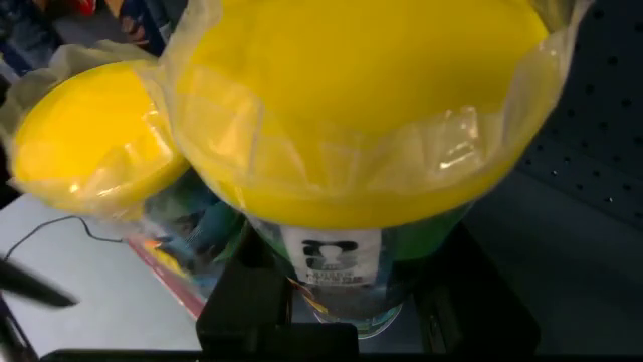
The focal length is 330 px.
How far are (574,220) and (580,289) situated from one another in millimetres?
68

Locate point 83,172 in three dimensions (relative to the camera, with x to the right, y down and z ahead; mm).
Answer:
(-69, -3, 96)

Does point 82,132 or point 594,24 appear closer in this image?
point 82,132

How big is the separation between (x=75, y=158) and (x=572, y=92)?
0.335 meters

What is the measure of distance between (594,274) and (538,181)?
9.8cm

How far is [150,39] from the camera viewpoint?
433 millimetres

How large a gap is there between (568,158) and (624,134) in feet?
0.164

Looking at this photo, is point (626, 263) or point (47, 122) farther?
point (626, 263)

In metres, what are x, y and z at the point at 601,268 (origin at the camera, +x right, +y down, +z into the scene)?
(0.243, 0.076, 0.287)

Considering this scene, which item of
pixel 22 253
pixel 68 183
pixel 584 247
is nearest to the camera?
pixel 68 183

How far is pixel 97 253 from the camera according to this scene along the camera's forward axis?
1.311m

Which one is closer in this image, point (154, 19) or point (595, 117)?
point (595, 117)

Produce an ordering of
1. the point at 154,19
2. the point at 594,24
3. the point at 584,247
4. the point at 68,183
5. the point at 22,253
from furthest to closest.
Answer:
the point at 22,253, the point at 154,19, the point at 584,247, the point at 594,24, the point at 68,183

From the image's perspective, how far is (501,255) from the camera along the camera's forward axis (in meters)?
0.297

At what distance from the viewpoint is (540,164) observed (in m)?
0.330

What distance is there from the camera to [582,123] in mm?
281

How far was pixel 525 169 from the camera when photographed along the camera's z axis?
0.343 metres

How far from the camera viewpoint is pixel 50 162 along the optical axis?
0.329ft

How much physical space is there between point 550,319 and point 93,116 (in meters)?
0.331

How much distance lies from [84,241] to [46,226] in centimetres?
20.5

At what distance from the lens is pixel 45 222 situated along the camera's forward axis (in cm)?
139.1

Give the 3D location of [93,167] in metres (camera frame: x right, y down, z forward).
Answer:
(-0.066, -0.004, 0.096)

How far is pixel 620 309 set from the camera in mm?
268
